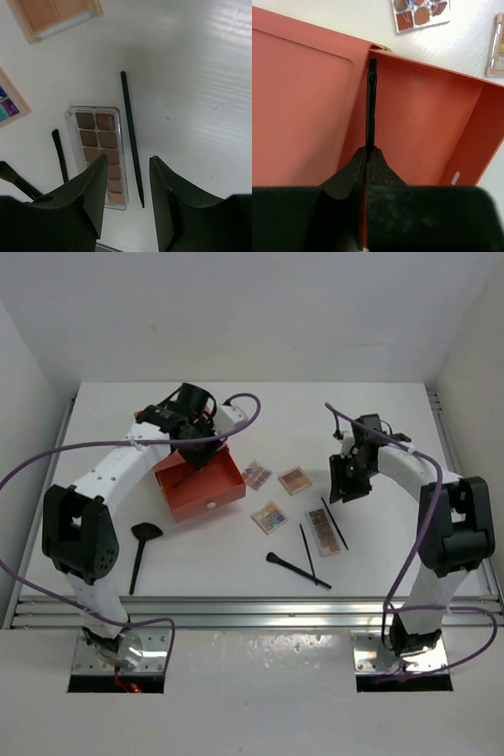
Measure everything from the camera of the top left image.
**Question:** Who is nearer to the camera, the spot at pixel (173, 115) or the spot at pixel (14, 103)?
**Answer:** spot at pixel (173, 115)

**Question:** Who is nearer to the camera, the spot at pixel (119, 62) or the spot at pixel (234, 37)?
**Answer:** spot at pixel (234, 37)

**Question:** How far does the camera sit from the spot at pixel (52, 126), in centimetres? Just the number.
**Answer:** 22.2

